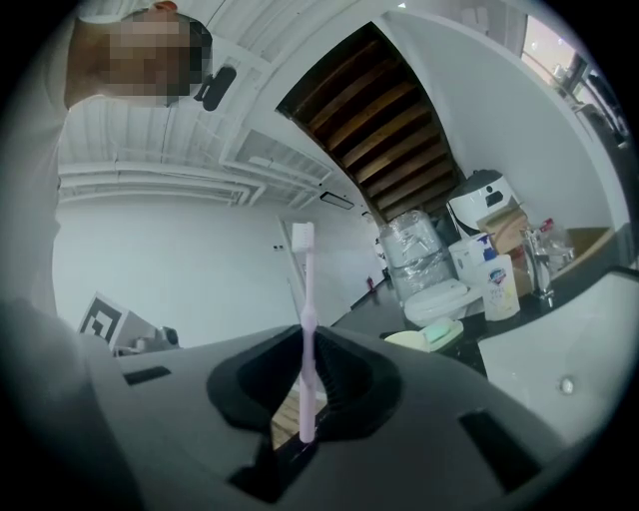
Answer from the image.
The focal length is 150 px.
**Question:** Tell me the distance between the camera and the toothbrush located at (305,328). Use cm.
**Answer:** 10 cm

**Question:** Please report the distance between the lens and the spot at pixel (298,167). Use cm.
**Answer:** 223 cm

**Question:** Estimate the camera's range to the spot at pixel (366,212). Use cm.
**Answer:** 474 cm

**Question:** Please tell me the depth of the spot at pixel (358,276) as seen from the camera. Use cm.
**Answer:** 352 cm

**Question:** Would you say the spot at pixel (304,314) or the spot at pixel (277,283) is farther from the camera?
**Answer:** the spot at pixel (277,283)

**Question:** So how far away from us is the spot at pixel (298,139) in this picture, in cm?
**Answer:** 151 cm

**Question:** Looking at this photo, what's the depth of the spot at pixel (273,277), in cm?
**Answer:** 205 cm

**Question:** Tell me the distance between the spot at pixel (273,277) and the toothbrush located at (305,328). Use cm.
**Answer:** 206 cm

